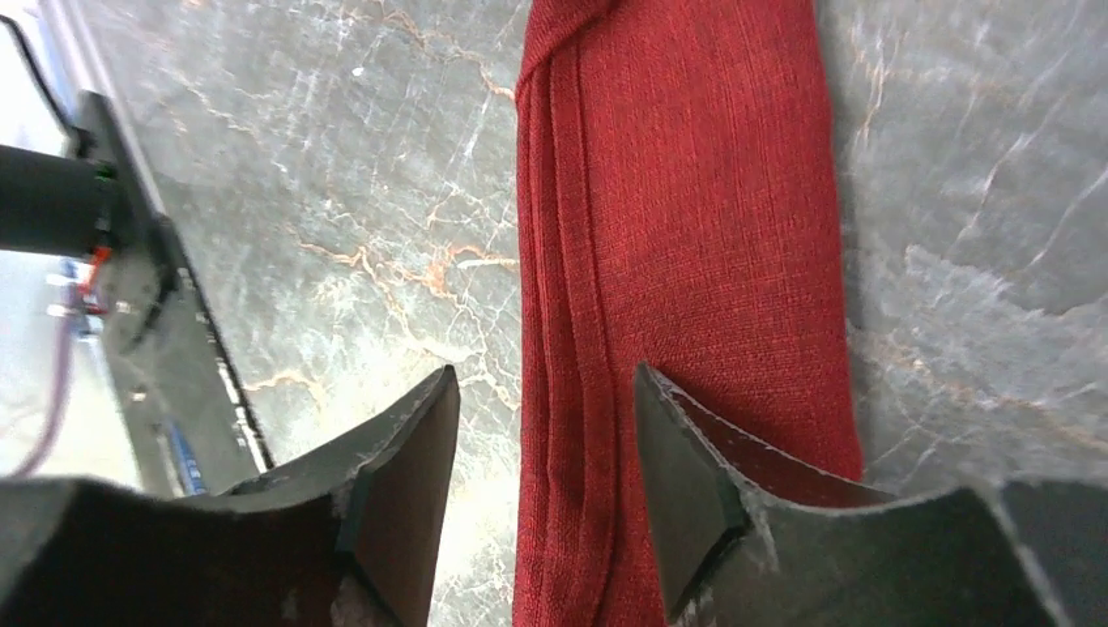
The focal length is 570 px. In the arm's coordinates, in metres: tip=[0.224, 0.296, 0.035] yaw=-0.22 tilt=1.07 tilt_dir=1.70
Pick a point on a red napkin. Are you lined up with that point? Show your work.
Red napkin: pixel (678, 209)
Spot straight below the gripper: (572, 377)
Gap right in the image ≈ 0.032 m
Gap up in the image ≈ 0.045 m
Image right, in the arm's axes = (cos(yaw), sin(yaw)) = (cos(-0.22), sin(-0.22)) = (0.976, -0.218)
Image up, in the arm's axes = (-sin(yaw), cos(yaw)) = (0.218, 0.976)
Move = gap right × image right + gap up × image up = 0.032 × (0.976, -0.218) + 0.045 × (0.218, 0.976) = (0.041, 0.037) m
New position = tip + move = (0.224, 0.296) + (0.041, 0.037) = (0.265, 0.333) m
Distance to move = √(0.041² + 0.037²) = 0.055 m
Lined up (within 0.02 m)? 0.055 ≥ 0.02, so no
